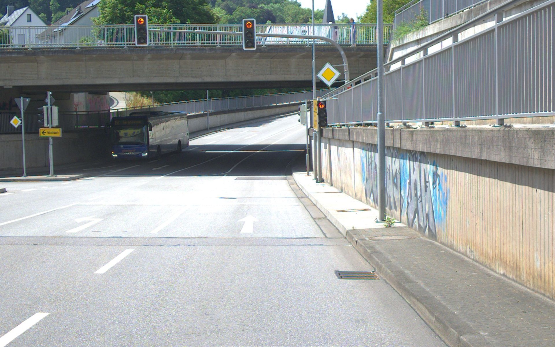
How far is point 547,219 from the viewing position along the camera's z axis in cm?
903

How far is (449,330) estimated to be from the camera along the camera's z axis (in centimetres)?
807

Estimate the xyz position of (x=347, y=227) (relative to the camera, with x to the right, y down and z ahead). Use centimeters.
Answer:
(138, 109, 1892)

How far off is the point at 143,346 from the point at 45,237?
32.9 ft

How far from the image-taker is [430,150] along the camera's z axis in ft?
48.9

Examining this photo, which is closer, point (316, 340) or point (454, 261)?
point (316, 340)

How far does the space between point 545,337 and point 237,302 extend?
3665 millimetres

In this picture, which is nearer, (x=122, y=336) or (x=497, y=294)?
(x=122, y=336)

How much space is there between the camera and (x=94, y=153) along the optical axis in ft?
212

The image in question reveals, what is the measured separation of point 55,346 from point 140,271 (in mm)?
4922

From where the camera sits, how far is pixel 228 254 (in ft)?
48.5

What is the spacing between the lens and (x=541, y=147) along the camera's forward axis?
878cm

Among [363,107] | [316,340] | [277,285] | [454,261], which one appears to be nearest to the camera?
[316,340]

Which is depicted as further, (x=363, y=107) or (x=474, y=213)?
(x=363, y=107)

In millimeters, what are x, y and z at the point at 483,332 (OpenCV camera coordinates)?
(1604, 1247, 7651)

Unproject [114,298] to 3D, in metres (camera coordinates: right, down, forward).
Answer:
(-1.70, 1.35, 10.45)

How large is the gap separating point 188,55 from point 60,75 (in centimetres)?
697

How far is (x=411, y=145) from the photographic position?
17.0 m

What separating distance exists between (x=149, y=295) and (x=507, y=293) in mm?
3724

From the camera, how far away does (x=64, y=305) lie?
9884 millimetres

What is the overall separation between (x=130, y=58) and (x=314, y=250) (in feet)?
127

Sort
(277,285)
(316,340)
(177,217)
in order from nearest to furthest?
(316,340) < (277,285) < (177,217)

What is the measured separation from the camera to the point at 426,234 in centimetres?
1609
